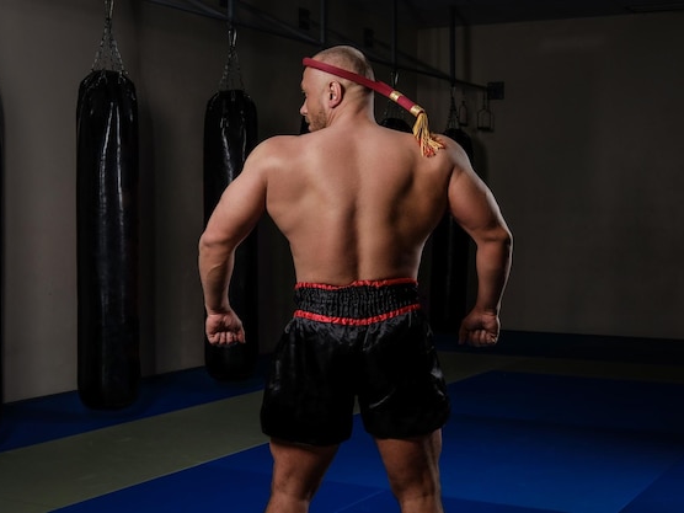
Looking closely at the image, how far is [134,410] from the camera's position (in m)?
5.70

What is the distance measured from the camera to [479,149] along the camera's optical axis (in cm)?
1029

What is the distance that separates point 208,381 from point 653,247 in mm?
4688

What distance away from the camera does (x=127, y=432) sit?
5.09 metres

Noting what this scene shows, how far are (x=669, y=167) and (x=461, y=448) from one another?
17.8ft

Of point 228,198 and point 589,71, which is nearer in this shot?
point 228,198

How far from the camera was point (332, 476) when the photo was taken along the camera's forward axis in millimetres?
4254

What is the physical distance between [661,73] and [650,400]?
165 inches

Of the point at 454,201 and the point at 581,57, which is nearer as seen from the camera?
the point at 454,201

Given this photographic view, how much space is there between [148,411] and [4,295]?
996 millimetres

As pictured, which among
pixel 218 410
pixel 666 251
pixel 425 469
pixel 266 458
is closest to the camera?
pixel 425 469

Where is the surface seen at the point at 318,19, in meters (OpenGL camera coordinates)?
(-0.19, 1.93, -8.64)

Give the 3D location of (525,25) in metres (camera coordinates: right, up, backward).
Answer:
(1.73, 2.17, -10.02)

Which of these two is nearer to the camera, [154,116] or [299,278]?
[299,278]

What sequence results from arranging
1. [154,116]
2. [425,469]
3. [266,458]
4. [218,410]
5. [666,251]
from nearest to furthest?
[425,469], [266,458], [218,410], [154,116], [666,251]

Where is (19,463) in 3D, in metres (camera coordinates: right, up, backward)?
(-1.35, -0.87, -4.44)

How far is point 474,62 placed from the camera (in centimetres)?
1029

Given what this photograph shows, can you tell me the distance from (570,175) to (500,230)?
7565mm

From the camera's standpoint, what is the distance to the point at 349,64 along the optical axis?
2.48 m

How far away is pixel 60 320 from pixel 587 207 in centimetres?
543

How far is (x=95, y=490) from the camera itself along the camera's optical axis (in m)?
4.01

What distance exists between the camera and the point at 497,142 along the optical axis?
33.5 feet

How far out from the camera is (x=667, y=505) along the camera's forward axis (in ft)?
12.8
